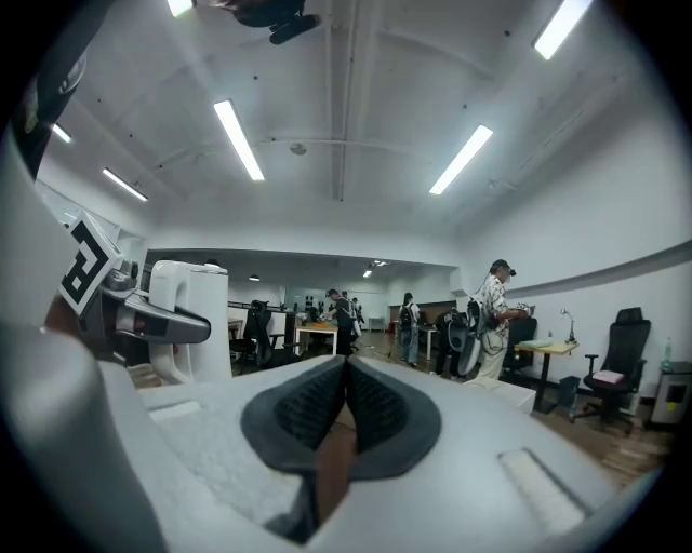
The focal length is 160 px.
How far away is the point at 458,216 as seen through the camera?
2.910 meters

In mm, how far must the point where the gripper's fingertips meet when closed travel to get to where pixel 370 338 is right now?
5329

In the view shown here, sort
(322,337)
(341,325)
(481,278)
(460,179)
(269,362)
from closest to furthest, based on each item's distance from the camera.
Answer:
1. (269,362)
2. (460,179)
3. (481,278)
4. (341,325)
5. (322,337)

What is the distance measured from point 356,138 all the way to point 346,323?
3.413m

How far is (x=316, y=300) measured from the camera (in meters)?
5.009

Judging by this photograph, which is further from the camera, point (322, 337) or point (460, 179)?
point (322, 337)

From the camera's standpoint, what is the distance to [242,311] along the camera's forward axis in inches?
99.60

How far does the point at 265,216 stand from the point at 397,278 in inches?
165.70

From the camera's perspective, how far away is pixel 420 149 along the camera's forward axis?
1876 mm

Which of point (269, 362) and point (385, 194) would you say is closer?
point (269, 362)

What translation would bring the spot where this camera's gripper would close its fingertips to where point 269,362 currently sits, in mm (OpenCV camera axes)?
(-933, 945, 1590)

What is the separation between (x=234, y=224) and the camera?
281.7 cm

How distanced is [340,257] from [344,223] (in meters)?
0.681

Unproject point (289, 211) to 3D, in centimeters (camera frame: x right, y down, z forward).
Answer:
(-118.0, -132.0, 297.2)

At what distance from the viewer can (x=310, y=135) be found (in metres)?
1.837

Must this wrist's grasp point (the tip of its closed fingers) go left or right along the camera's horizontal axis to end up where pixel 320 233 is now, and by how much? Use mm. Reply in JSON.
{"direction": "left", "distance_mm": 528}

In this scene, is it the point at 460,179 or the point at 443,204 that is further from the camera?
the point at 443,204

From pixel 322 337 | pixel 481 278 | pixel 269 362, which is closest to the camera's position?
pixel 269 362

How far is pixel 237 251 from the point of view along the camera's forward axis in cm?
282.5

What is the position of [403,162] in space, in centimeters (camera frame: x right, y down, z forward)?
(84.7, -179.9, 215.7)

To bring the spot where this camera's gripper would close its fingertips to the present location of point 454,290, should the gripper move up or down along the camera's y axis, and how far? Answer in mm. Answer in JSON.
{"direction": "down", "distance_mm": 202}

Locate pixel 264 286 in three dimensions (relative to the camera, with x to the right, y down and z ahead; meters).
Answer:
(-2.587, 0.264, 4.647)

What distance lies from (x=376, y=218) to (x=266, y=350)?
9.556 feet

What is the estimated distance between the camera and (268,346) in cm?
169.9

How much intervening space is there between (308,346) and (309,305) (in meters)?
1.344

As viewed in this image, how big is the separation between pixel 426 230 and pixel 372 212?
1212mm

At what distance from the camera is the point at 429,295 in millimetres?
4480
